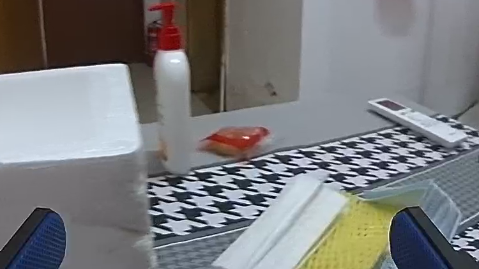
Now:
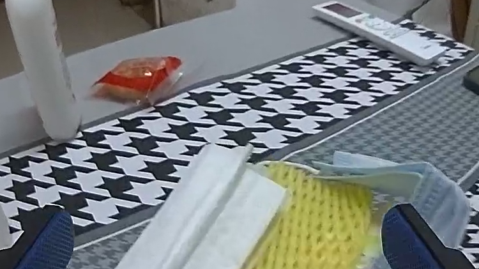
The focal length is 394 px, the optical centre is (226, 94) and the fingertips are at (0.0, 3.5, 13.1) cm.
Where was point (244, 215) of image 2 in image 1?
[321, 210]
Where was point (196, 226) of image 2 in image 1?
[292, 215]
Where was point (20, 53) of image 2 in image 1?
[160, 107]
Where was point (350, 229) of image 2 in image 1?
[384, 225]
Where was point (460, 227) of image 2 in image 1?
[453, 227]
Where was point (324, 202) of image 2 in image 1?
[369, 213]
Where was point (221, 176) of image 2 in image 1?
[309, 189]
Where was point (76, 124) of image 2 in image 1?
[190, 166]
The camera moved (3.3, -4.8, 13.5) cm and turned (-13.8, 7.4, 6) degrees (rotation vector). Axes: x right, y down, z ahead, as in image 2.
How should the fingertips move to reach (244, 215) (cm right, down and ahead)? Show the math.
Match in image 1: (321, 210)
Lens distortion: small
Without the rotation = (321, 210) rotated by (13.8, -7.4, -6) degrees = (272, 103)
Disparity in y = 103 - 215 = -112 px
Pixels from centre = 103 - 94 = 9 px
Depth = (focal length * move down - pixels from centre * move ahead) / disparity = (394 * (-4.8) - 9 * 13.5) / (-112) = (-1891.2 - 121.5) / (-112) = -2012.7 / (-112) = 18.0 cm
Right of the camera ≈ 0.8 cm
Down from the camera ≈ 5.7 cm
From the fingertips = (right, down, depth) - fingertips = (0.8, 5.7, 18.0) - (0.0, 3.5, 13.1) = (0.8, 2.2, 4.9) cm
If I closed now, would that point be between the fingertips? no
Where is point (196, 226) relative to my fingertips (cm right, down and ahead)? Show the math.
Match in image 1: (292, 215)
Lens distortion: small
Without the rotation = (292, 215) rotated by (13.8, -7.4, -6) degrees = (246, 111)
Disparity in y = 111 - 226 = -115 px
Pixels from centre = 111 - 94 = 17 px
Depth = (focal length * move down - pixels from centre * move ahead) / disparity = (394 * (-4.8) - 17 * 13.5) / (-115) = (-1891.2 - 229.5) / (-115) = -2120.7 / (-115) = 18.4 cm
Right of the camera ≈ -1.5 cm
Down from the camera ≈ 6.4 cm
From the fingertips = (right, down, depth) - fingertips = (-1.5, 6.4, 18.4) - (0.0, 3.5, 13.1) = (-1.5, 2.9, 5.3) cm
If I closed now, would that point be between the fingertips? no
